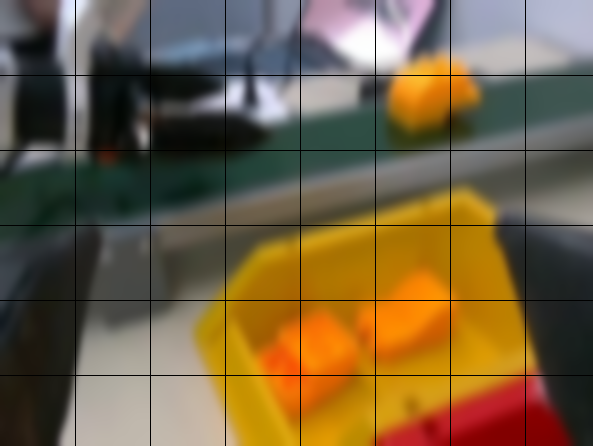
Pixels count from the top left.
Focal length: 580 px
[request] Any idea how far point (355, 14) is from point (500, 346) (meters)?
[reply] It's about 0.807 m.
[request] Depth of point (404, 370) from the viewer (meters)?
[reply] 0.331 m or so.
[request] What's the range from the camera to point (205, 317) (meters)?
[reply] I'd say 0.312 m.
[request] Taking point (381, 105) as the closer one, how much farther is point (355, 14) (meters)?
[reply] by 0.566 m
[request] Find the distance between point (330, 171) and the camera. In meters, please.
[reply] Estimated at 0.371 m.
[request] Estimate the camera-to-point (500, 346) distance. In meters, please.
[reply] Close to 0.343 m.
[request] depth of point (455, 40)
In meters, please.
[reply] The camera is 0.907 m from point (455, 40).
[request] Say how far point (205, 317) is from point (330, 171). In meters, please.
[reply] Around 0.125 m, point to point.
